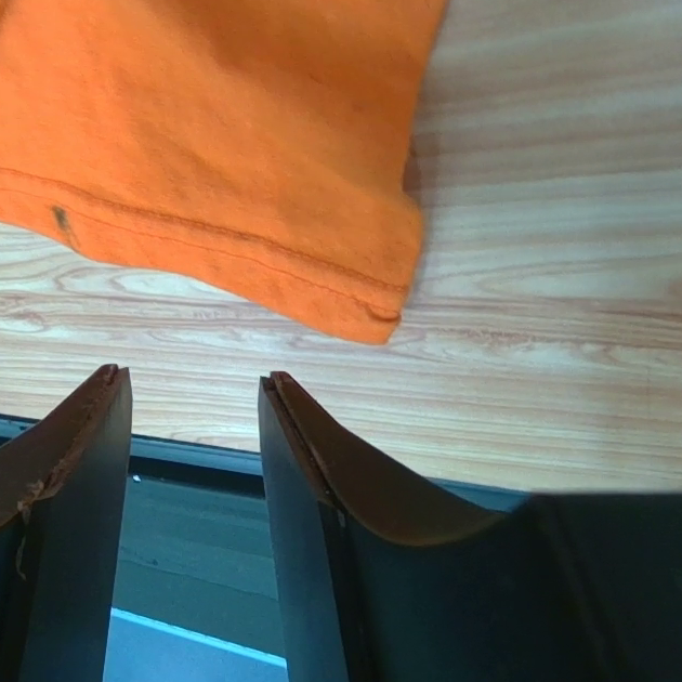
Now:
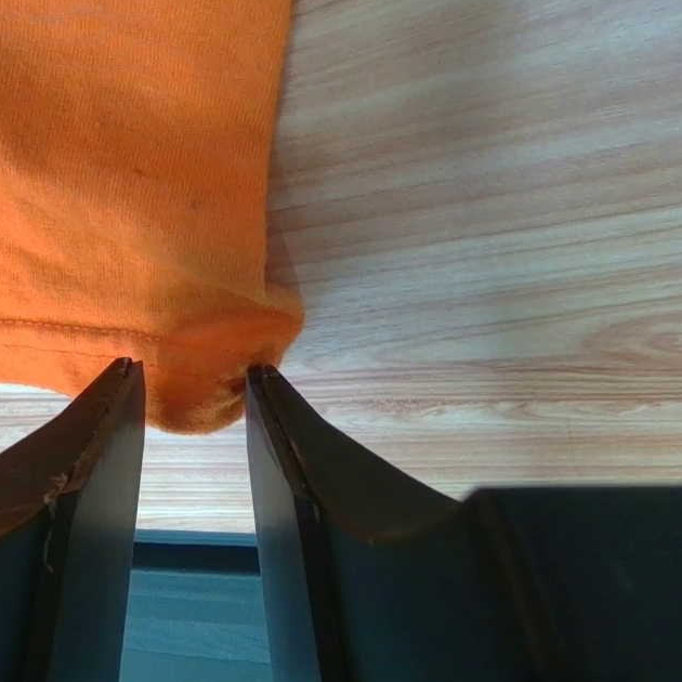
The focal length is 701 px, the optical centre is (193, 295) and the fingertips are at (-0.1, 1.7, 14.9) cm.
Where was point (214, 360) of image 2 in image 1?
[337, 275]
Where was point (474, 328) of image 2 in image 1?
[572, 265]
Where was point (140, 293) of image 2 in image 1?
[284, 203]
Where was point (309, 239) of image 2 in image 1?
[440, 165]
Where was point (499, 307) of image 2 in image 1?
[598, 246]
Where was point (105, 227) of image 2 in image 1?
[270, 133]
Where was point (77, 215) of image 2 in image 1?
[248, 119]
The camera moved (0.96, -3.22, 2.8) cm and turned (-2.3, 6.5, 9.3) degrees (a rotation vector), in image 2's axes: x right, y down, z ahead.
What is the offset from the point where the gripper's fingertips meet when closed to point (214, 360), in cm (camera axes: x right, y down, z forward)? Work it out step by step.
Match in image 1: (337, 275)
Lens distortion: small
Without the rotation = (337, 275) rotated by (2.3, -6.5, -9.3) degrees = (249, 231)
Disparity in y = 231 − 360 = -129 px
Pixels from centre = 231 − 295 = -64 px
Depth = (focal length × move down − pixels from centre × move ahead) ÷ disparity = (701 × (-3.22) − (-64) × 2.8) ÷ (-129) = (-2257.22 − (-179.2)) ÷ (-129) = -2078.02 ÷ (-129) = 16.1 cm
Right of the camera = (x − centre x) × depth ÷ focal length = (214 − 193) × 16.1 ÷ 701 = 0.5 cm
Down from the camera = (y − centre y) × depth ÷ focal length = (360 − 295) × 16.1 ÷ 701 = 1.5 cm
From the fingertips = (right, down, depth) − fingertips = (0.5, 1.5, 16.1) − (-0.1, 1.7, 14.9) = (0.6, -0.2, 1.2) cm
Would closing now pinch that exact spot? maybe
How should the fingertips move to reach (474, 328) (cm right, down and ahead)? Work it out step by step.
Match in image 1: (572, 265)
Lens distortion: small
Without the rotation = (572, 265) rotated by (2.3, -6.5, -9.3) degrees = (465, 187)
Disparity in y = 187 − 328 = -141 px
Pixels from centre = 187 − 295 = -108 px
Depth = (focal length × move down − pixels from centre × move ahead) ÷ disparity = (701 × (-3.22) − (-108) × 2.8) ÷ (-141) = (-2257.22 − (-302.4)) ÷ (-141) = -1954.82 ÷ (-141) = 13.9 cm
Right of the camera = (x − centre x) × depth ÷ focal length = (474 − 193) × 13.9 ÷ 701 = 5.6 cm
Down from the camera = (y − centre y) × depth ÷ focal length = (328 − 295) × 13.9 ÷ 701 = 0.7 cm
From the fingertips = (right, down, depth) − fingertips = (5.6, 0.7, 13.9) − (-0.1, 1.7, 14.9) = (5.7, -1.0, -1.0) cm
Would closing now pinch that exact spot? no
